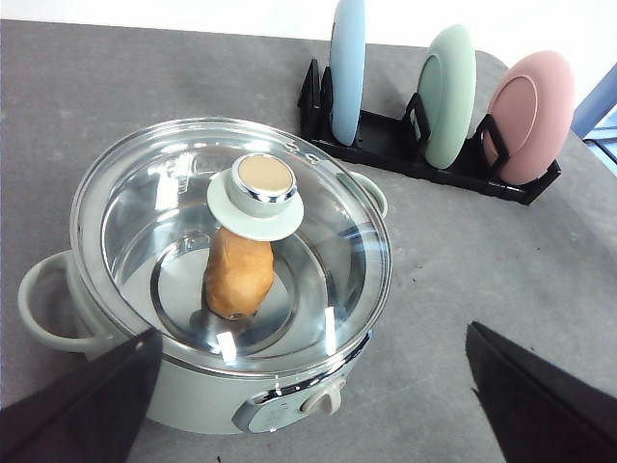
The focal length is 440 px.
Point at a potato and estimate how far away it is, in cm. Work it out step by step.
Pixel: (238, 275)
Endpoints: (207, 268), (271, 286)
Span in pixels = √((271 - 207)² + (286 - 268)²) = 66 px
Real span ≈ 5.7 cm
Depth = focal length × real span / span in pixels = 440 × 5.7 / 66 = 38.0 cm
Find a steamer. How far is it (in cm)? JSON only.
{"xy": [194, 387], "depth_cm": 27.6}
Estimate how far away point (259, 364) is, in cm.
28.3
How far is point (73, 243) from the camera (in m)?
0.283
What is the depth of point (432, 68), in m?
0.642
